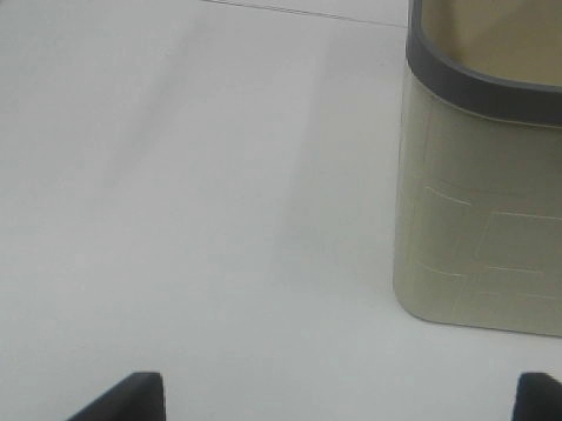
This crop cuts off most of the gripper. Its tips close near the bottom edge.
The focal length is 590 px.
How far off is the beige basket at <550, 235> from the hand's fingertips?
0.244 m, roughly.
